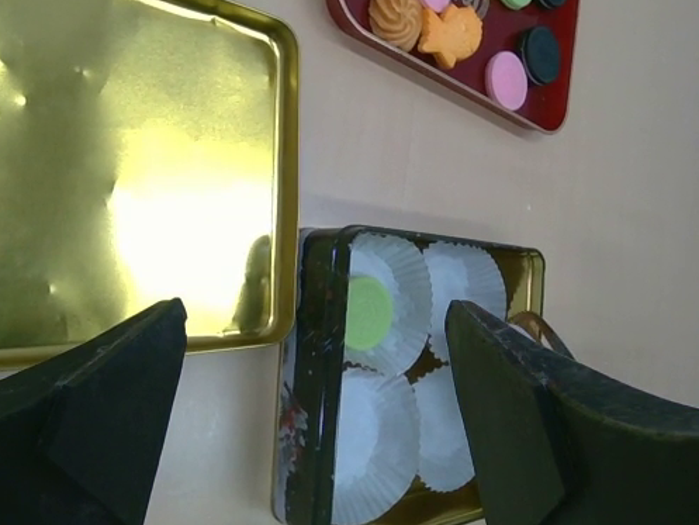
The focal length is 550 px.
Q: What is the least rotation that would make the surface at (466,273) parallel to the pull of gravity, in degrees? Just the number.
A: 76
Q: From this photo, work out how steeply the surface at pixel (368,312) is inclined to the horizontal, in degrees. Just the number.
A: 3
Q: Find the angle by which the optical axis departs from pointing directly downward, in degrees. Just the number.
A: 38
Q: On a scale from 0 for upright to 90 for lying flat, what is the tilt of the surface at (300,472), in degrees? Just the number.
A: 1
